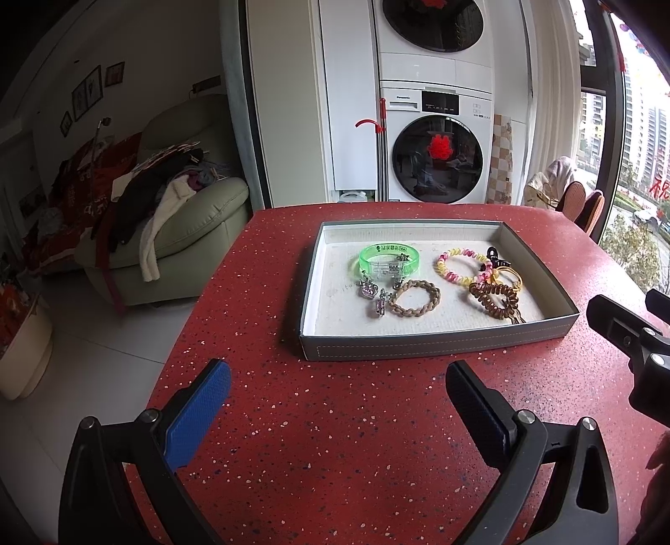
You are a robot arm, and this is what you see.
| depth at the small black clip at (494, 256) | 29 centimetres |
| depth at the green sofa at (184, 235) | 81 centimetres |
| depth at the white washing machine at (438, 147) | 109 centimetres |
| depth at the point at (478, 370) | 20 centimetres |
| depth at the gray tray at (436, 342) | 20 centimetres |
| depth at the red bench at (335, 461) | 15 centimetres |
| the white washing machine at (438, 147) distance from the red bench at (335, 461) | 135 centimetres |
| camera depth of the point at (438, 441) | 16 centimetres |
